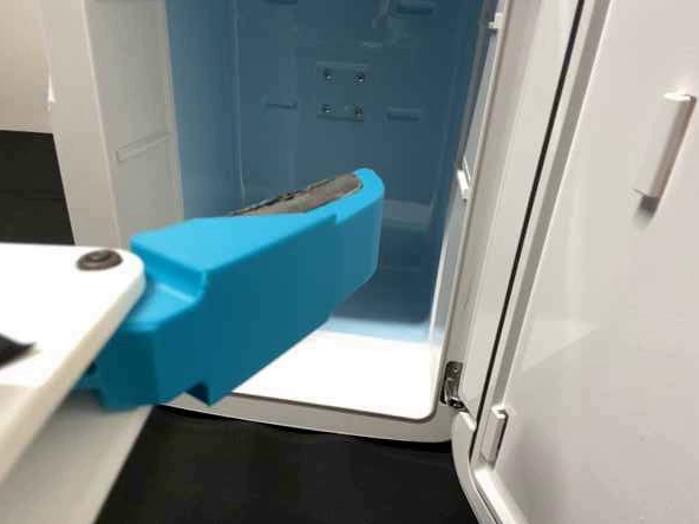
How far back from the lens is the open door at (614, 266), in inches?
approximately 7.8 inches

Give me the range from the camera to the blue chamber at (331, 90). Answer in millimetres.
approximately 463 millimetres

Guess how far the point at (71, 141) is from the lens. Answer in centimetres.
approximately 29.3 centimetres

